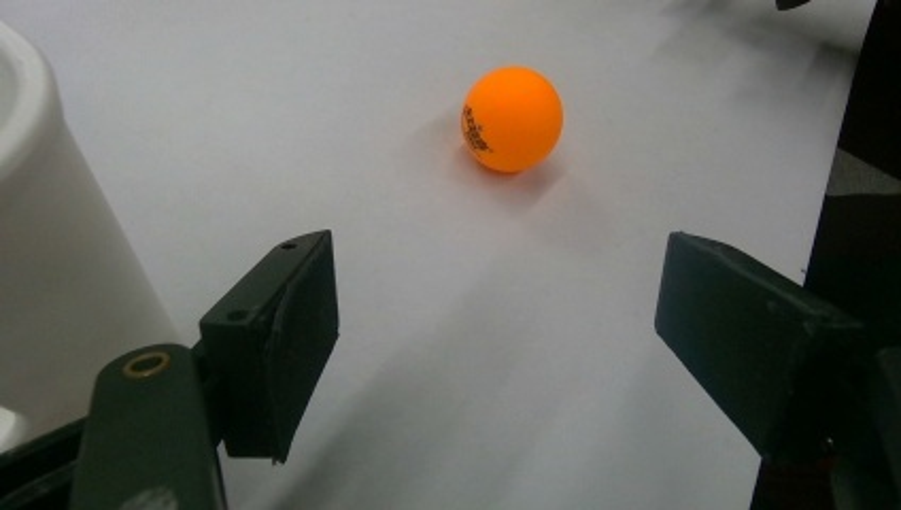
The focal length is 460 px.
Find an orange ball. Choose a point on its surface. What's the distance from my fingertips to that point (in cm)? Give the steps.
Where the fingertips would meet: at (491, 263), depth ≈ 11.2 cm
Orange ball: at (511, 117), depth ≈ 16.8 cm
Forward = object depth - fingertip depth = 16.8 - 11.2 = 5.6 cm
Right of the fingertips ≈ 1.2 cm
Down from the fingertips ≈ -5.2 cm
Total distance = √(forward² + right² + down²) = √(5.6² + 1.2² + (-5.2)²) = 7.7 cm
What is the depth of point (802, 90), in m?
0.282
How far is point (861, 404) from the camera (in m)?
0.063
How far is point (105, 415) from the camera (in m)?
0.054
